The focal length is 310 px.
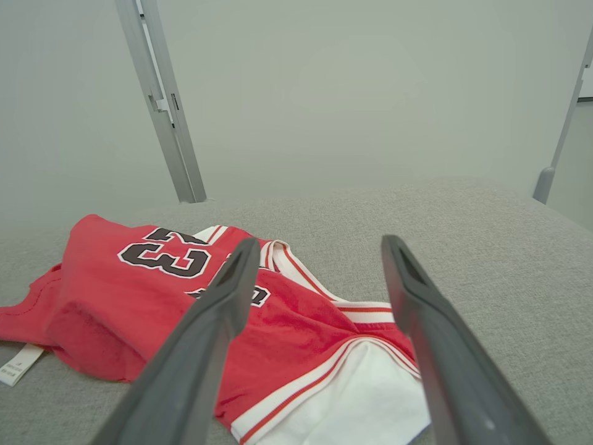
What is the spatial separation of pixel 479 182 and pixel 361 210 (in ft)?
0.74

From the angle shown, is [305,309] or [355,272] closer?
[305,309]

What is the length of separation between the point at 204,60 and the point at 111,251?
53.0 centimetres

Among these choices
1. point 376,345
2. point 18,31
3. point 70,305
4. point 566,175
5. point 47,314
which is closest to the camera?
point 376,345

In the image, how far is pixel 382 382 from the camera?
0.17m

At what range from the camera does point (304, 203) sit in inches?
17.62

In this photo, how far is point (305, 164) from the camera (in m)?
0.78

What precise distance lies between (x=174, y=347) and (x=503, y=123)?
3.016ft

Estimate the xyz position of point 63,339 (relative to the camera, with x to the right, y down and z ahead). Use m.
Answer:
(-0.169, 0.085, 0.224)

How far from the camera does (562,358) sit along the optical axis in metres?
0.21

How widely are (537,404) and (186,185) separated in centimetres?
78.4

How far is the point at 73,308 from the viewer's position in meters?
0.23

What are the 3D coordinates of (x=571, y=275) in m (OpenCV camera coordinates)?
(0.264, 0.052, 0.277)

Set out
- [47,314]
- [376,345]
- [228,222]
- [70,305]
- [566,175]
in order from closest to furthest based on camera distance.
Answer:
[376,345], [70,305], [47,314], [228,222], [566,175]

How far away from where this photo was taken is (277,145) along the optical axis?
2.479 ft

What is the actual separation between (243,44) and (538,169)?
0.84 m

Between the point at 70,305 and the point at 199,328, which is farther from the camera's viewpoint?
the point at 70,305

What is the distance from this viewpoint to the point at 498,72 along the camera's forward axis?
68.7 cm

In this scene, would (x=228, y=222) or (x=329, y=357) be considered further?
(x=228, y=222)

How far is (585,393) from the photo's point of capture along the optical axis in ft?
0.61

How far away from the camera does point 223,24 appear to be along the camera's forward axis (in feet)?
2.06

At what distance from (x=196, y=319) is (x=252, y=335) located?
15.6 centimetres

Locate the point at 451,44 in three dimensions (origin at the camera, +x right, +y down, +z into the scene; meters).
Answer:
(0.346, -0.398, 0.657)
